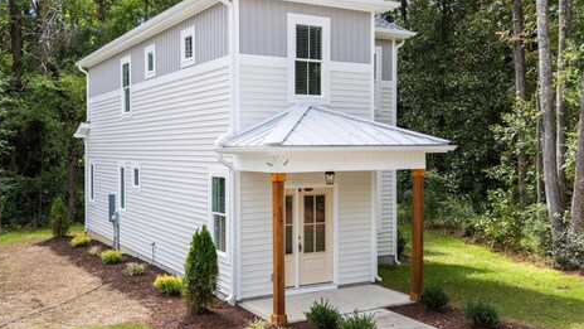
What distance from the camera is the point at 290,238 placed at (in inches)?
394

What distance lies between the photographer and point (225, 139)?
9.21 m

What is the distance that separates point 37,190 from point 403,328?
1942cm

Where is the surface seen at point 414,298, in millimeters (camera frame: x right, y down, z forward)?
(2235, 2440, 9574)

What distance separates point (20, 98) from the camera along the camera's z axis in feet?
68.6

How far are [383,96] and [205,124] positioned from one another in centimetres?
523

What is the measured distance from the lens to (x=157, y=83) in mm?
12373

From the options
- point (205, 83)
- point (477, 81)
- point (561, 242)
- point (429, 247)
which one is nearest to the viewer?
point (205, 83)

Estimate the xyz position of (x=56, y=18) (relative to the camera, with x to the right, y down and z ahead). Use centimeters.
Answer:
(-1037, -641, 2189)

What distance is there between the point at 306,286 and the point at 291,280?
36cm

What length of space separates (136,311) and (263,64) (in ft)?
16.6

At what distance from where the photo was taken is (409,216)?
2103 cm

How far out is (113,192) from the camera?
1570 cm

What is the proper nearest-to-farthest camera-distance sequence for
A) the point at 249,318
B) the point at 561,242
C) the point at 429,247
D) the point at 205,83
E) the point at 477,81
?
the point at 249,318
the point at 205,83
the point at 561,242
the point at 429,247
the point at 477,81

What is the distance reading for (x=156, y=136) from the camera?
12.6 m

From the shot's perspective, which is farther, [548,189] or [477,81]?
[477,81]

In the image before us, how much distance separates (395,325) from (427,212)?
1200 cm

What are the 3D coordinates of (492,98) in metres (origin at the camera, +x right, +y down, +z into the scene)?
(7.70, -2.52, 20.18)

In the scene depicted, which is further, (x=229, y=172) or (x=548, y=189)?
(x=548, y=189)

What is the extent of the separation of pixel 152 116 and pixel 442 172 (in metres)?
13.8

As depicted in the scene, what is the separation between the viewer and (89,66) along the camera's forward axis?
57.7ft

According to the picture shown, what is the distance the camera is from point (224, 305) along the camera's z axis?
931cm
